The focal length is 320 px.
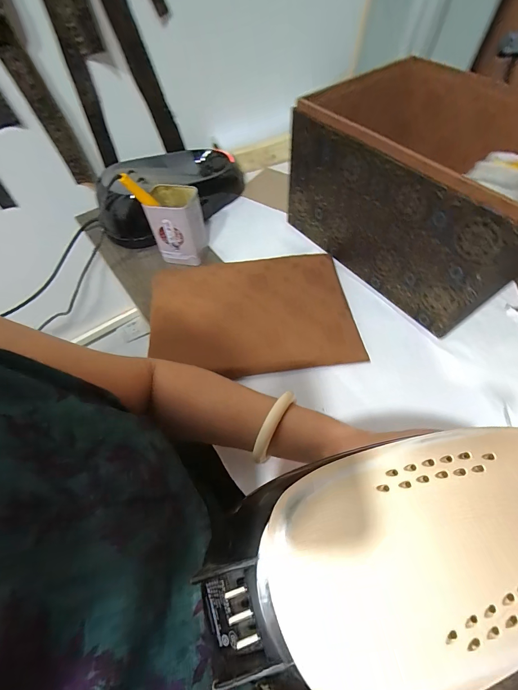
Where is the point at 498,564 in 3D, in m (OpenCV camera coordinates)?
(0.120, 0.110, 0.161)

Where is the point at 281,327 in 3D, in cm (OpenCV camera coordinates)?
(3.4, -2.5, 47.3)

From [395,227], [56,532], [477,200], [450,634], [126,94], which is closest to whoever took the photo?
[450,634]

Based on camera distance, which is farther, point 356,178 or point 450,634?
point 356,178

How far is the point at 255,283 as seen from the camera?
517 millimetres

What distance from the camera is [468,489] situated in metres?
0.175

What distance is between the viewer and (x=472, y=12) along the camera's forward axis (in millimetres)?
625

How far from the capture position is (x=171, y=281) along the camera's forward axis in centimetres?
51.8

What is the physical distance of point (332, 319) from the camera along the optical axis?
18.99 inches

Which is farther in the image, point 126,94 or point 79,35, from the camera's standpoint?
point 126,94

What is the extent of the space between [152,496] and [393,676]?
161mm

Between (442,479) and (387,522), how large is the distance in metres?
0.039

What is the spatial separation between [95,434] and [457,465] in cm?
22.2

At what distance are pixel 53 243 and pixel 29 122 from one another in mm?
196

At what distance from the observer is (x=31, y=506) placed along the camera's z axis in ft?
0.548

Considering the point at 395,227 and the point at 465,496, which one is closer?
the point at 465,496

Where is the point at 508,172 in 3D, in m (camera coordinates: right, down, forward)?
(0.318, -0.220, 0.409)

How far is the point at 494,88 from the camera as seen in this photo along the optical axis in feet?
1.638

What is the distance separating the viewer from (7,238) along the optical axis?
575 millimetres

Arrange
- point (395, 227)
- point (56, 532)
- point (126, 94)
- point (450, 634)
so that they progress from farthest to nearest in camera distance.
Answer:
1. point (126, 94)
2. point (395, 227)
3. point (56, 532)
4. point (450, 634)

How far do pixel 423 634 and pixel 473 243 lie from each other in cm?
36.3

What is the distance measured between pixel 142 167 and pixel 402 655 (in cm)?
67.6

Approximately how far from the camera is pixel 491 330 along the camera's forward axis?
18.64 inches
